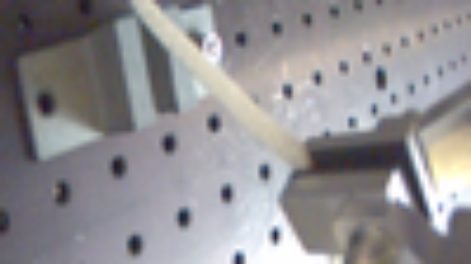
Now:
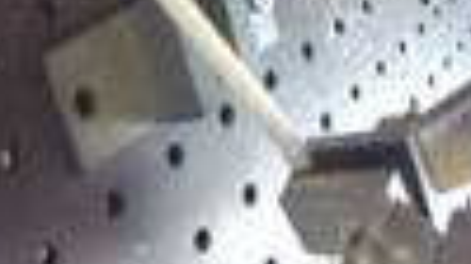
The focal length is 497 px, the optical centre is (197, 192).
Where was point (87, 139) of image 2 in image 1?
[44, 132]
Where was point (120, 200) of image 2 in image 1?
[67, 190]
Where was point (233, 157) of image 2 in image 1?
[171, 182]
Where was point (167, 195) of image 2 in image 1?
[107, 198]
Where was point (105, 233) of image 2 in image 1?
[51, 215]
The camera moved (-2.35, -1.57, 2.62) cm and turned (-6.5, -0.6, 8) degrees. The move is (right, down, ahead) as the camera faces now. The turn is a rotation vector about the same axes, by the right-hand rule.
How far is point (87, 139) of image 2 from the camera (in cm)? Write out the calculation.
In image 1: (44, 132)
Lens distortion: too large to triangulate
Estimated depth ~ 14.1 cm
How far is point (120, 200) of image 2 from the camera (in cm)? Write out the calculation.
In image 1: (67, 190)
Lens distortion: small
Corrected for the turn = (67, 190) rotated by (6.5, 0.6, -8) degrees = (69, 151)
Parallax in x = 69 - 120 = -51 px
Pixels from centre = 69 - 197 = -128 px
Depth = (focal length * move right - pixels from centre * move ahead) / parallax = (497 * (-2.35) - (-128) * 2.62) / (-51) = (-1167.95 - (-335.36)) / (-51) = -832.59 / (-51) = 16.3 cm
